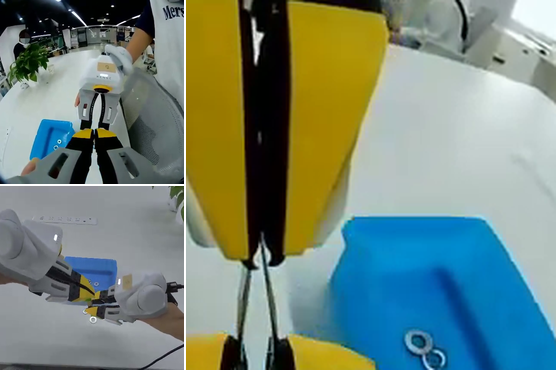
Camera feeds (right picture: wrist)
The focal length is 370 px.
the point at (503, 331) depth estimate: 232 millimeters
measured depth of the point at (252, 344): 181 millimeters
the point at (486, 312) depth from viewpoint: 249 millimeters
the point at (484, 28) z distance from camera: 2229 millimeters
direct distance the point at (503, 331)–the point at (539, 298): 102 millimeters
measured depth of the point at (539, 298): 309 millimeters
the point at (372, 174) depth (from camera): 363 millimeters
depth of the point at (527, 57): 2958 millimeters
